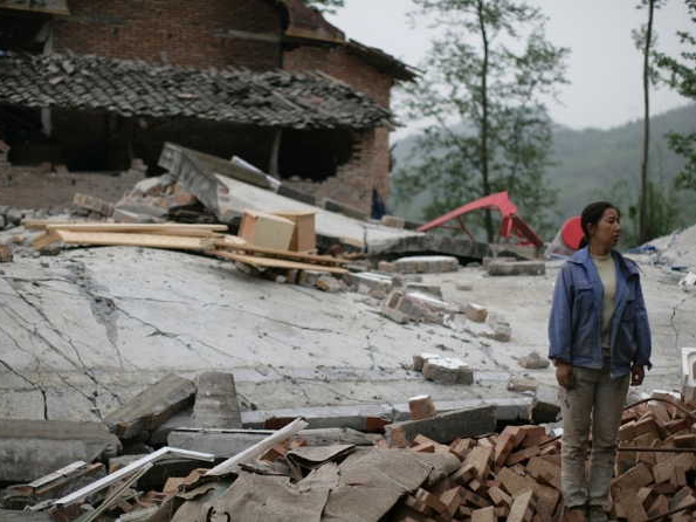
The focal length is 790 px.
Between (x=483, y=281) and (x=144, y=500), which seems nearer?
(x=144, y=500)

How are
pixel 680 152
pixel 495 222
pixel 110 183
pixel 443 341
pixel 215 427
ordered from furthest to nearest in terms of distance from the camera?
pixel 495 222 > pixel 680 152 > pixel 110 183 > pixel 443 341 > pixel 215 427

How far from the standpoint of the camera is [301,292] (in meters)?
8.86

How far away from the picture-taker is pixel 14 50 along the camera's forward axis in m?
19.4

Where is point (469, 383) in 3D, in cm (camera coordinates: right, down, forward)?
(106, 107, 687)

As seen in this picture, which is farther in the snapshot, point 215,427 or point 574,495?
point 215,427

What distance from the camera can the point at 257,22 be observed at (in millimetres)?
20611

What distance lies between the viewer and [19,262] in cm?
777

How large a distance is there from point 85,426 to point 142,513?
109 centimetres

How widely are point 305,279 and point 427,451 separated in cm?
472

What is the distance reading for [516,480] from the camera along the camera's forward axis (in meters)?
4.45

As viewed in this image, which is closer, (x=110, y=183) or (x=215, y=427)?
(x=215, y=427)

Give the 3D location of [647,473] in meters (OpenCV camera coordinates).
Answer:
(1.74, 1.24, 4.56)

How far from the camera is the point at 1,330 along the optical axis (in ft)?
19.9

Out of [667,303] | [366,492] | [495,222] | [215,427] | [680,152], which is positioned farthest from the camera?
[495,222]

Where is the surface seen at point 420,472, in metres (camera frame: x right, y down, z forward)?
(0.38, 1.11, 4.12)

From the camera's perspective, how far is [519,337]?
887 cm

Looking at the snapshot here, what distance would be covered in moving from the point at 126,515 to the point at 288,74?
51.4ft

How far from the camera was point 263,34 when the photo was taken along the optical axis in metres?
20.5

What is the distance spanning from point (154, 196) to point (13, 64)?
6409 mm

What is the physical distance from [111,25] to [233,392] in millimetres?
16370

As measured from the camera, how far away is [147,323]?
6840mm

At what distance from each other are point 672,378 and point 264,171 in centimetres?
1301
